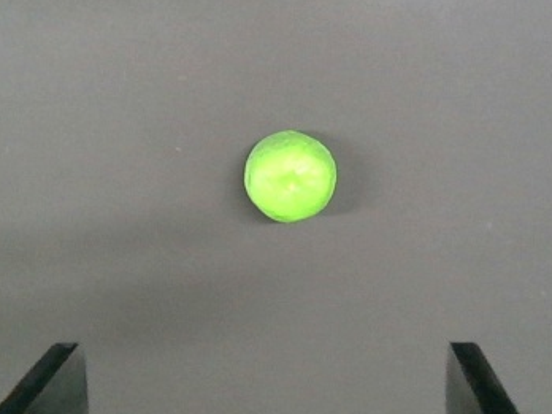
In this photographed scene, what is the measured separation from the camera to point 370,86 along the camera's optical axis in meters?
0.532

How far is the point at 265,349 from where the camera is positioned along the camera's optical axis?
59.6 centimetres

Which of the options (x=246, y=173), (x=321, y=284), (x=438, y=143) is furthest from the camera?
(x=321, y=284)

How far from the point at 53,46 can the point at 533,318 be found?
505 mm

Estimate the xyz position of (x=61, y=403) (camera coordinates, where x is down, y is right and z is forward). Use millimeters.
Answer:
(43, -48, 142)

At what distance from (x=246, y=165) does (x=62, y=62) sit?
0.187 metres

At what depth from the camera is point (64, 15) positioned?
0.520 meters

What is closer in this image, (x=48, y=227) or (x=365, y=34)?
(x=365, y=34)

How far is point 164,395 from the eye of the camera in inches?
24.01

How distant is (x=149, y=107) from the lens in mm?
540

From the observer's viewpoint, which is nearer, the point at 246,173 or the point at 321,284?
the point at 246,173

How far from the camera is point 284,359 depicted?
599 mm

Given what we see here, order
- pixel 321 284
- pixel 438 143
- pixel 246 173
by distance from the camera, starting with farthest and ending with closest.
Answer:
pixel 321 284 > pixel 438 143 > pixel 246 173

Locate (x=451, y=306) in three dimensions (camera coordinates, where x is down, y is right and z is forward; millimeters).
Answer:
(93, 165, 583)

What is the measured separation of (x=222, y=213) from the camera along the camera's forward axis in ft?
1.848

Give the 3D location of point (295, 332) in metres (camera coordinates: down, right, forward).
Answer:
(0.117, 0.019, 0.591)

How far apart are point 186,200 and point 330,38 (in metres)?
0.194

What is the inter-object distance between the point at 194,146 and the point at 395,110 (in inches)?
7.16

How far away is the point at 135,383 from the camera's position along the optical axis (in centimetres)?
60.7

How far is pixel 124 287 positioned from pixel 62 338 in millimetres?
79

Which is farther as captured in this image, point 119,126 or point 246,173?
point 119,126

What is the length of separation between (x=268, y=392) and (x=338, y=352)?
0.078 m

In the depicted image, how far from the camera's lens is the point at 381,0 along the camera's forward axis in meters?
0.513
